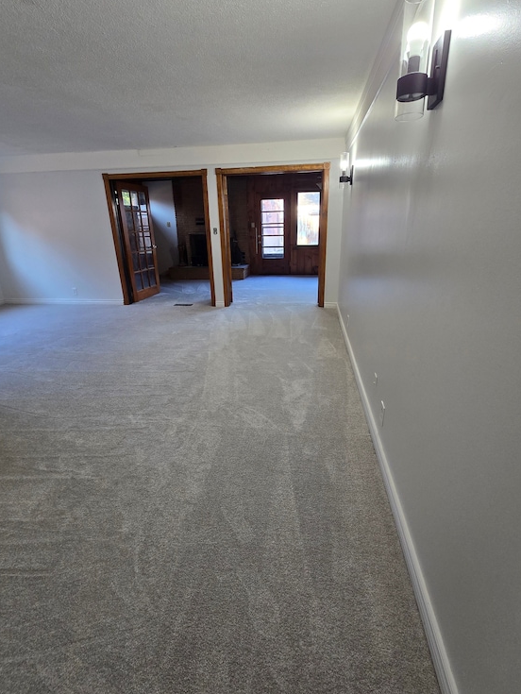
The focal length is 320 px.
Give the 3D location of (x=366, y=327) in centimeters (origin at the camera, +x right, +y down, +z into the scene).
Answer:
(82, -16, 244)

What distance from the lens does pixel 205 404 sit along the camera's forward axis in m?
2.56

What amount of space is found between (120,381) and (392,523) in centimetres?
244

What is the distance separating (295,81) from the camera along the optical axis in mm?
2536

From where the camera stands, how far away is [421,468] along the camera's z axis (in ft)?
3.97

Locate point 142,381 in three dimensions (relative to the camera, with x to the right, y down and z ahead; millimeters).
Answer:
(-1064, 307, 2954)

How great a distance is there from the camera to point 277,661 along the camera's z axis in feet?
3.49

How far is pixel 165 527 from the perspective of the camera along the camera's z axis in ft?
5.07

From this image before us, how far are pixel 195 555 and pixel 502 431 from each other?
4.19 ft

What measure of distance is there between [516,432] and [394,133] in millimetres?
1653

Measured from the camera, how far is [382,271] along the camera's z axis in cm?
195

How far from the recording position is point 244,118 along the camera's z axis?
3436mm

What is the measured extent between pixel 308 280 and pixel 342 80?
214 inches

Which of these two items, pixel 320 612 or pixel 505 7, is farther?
pixel 320 612

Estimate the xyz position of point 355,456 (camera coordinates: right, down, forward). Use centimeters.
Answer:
(57, 65, 193)

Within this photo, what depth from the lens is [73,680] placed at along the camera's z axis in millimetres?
1050

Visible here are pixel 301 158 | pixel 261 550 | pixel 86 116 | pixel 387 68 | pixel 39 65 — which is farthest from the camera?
pixel 301 158

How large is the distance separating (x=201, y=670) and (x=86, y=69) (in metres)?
3.47

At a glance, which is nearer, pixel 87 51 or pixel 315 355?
pixel 87 51

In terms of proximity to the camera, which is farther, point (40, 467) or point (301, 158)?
point (301, 158)

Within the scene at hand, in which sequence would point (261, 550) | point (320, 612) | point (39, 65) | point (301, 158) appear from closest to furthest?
point (320, 612), point (261, 550), point (39, 65), point (301, 158)

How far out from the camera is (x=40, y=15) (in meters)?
1.72

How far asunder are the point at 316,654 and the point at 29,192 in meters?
7.12
